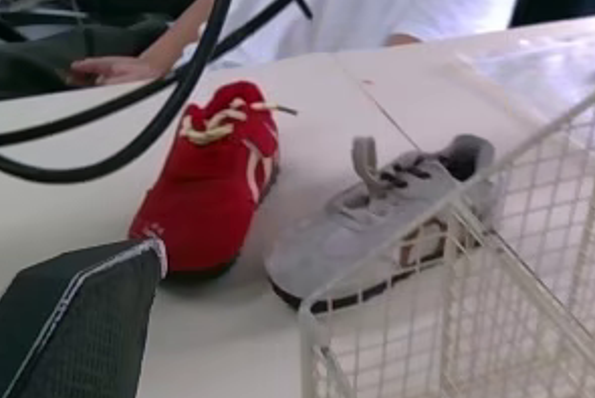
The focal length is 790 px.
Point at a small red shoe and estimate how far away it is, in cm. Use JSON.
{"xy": [212, 178], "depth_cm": 48.6}
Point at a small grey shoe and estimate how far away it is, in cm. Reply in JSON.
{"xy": [376, 217], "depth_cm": 44.4}
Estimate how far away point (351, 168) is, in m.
0.57
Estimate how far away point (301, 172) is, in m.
0.57
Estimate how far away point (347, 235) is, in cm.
44.4
